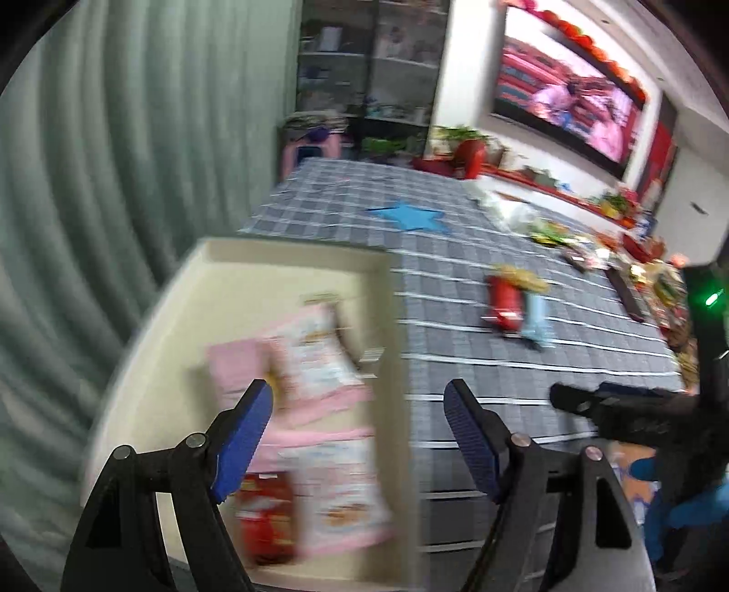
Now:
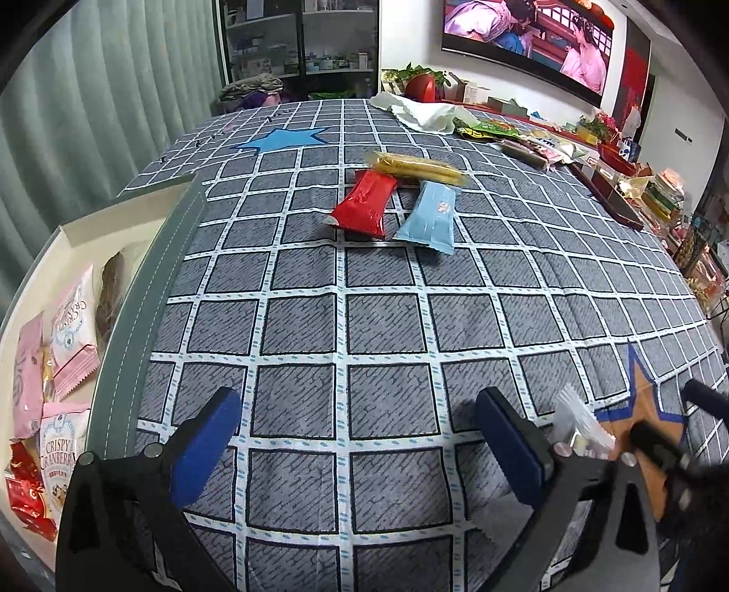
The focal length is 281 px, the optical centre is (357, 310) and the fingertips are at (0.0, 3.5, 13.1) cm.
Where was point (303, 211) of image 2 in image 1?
[463, 302]
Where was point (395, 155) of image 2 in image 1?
[513, 270]
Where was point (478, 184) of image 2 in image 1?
[552, 292]
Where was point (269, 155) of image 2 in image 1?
[412, 236]
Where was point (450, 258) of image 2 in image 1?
[548, 349]
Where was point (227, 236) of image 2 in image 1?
[419, 310]
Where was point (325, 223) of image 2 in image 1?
[486, 318]
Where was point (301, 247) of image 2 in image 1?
[473, 331]
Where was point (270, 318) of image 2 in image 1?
[474, 376]
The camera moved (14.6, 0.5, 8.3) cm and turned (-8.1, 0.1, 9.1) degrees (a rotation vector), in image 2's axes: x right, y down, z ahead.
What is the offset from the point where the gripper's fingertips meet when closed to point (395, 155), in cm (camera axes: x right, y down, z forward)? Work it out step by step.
Match in image 1: (513, 270)
Lens distortion: too large to triangulate
Depth ≈ 20.0 cm
Right of the camera ≈ 3.0 cm
Down from the camera ≈ -12.5 cm
From the fingertips = (right, down, depth) − fingertips = (3.0, -12.5, 20.0) − (0.0, 3.5, 13.1) = (3.0, -16.0, 6.9) cm
Would closing now pinch that exact spot? no
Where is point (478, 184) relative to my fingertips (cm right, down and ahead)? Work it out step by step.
Match in image 1: (552, 292)
Lens distortion: too large to triangulate
Depth ≈ 22.4 cm
Right of the camera ≈ 11.2 cm
Down from the camera ≈ -11.7 cm
From the fingertips = (right, down, depth) − fingertips = (11.2, -11.7, 22.4) − (0.0, 3.5, 13.1) = (11.2, -15.2, 9.3) cm
Would closing now pinch that exact spot? no
